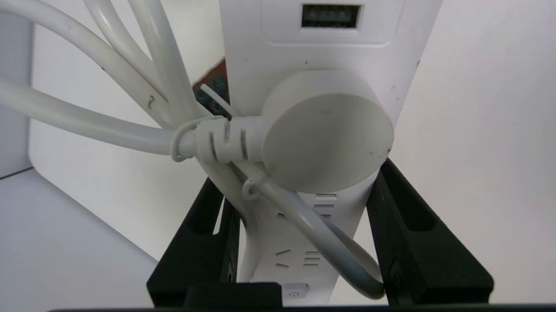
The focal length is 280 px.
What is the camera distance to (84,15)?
298mm

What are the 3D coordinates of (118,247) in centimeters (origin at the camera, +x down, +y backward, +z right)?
(12.9, -40.0, -22.9)

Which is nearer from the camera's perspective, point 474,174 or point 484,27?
point 484,27

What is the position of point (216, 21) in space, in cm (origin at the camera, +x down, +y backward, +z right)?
(-12.3, -25.0, -5.4)

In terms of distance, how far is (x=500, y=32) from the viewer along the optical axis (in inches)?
7.39

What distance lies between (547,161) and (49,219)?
1.817 feet

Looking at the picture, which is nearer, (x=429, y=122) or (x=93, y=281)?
(x=429, y=122)

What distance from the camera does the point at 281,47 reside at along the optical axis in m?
0.076

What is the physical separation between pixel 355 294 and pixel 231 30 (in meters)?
0.309

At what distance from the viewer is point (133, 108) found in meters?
0.318

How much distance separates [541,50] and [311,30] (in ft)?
0.667

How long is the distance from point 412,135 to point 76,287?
0.411 m

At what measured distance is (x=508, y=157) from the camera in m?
0.211

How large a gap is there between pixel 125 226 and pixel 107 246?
1.44 inches

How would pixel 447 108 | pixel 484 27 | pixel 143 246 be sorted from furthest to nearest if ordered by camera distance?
pixel 143 246 → pixel 447 108 → pixel 484 27

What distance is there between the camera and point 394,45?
76mm

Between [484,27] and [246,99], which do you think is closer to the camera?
[246,99]

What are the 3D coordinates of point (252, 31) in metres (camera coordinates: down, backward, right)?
(-0.033, -0.073, -0.007)

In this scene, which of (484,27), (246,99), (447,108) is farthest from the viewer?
(447,108)

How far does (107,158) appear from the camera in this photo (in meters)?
0.362

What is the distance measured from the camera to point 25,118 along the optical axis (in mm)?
380

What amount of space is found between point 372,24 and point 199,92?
0.176 meters

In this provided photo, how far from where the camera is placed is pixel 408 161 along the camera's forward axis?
0.237m
